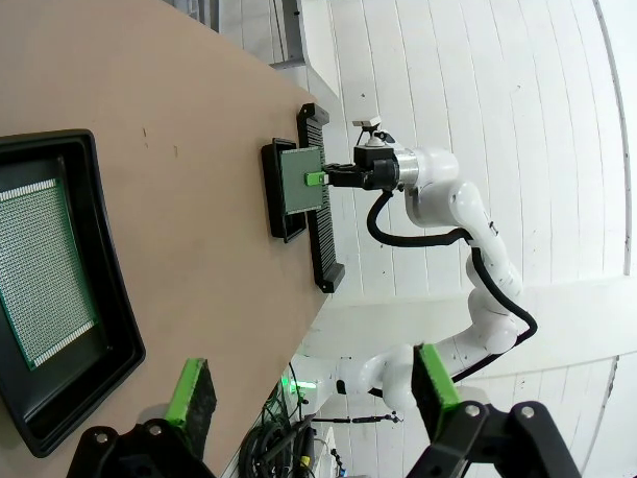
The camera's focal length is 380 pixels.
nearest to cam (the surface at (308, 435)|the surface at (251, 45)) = The surface at (308, 435).
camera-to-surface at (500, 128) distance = 1.84 m.
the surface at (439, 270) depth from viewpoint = 2.04 m.
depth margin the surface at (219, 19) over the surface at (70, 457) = 1.88 m.
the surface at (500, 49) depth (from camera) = 1.76 m.
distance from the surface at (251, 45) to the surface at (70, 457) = 2.31 m.
